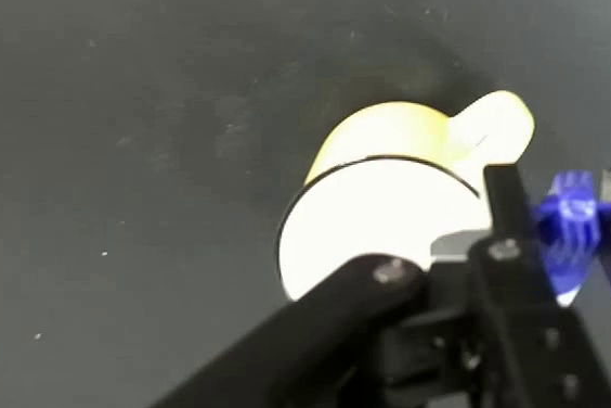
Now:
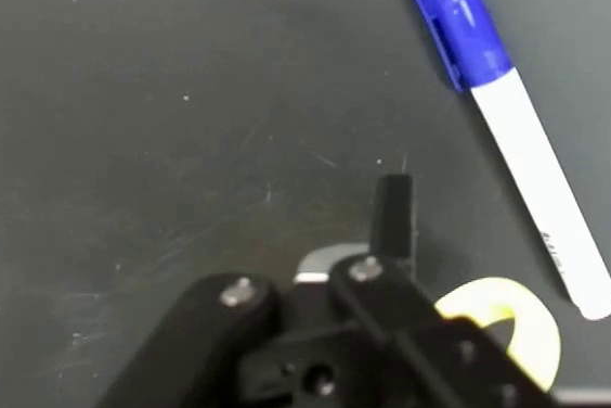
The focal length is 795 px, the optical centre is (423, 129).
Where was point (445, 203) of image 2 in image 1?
[476, 43]
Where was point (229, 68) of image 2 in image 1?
out of view
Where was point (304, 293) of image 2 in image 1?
on the gripper
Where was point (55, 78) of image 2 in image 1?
out of view
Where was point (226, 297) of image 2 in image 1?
on the gripper
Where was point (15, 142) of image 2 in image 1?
out of view
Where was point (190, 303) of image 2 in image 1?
on the gripper
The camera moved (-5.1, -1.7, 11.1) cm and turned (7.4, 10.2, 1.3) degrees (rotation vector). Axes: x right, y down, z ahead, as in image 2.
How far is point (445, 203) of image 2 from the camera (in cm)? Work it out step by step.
In image 1: (476, 43)
Lens distortion: small
Corrected for the turn = (476, 43) rotated by (-7.4, -10.2, -1.3) degrees = (333, 147)
Shift in x = 333 - 445 = -112 px
Pixels from centre = 333 - 423 = -90 px
Depth = (focal length * move right - pixels from centre * move ahead) / shift = (795 * (-5.1) - (-90) * 11.1) / (-112) = (-4054.5 - (-999)) / (-112) = -3055.5 / (-112) = 27.3 cm
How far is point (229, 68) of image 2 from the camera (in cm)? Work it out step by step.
In image 1: out of view, so can't triangulate
Depth ~ 25.2 cm
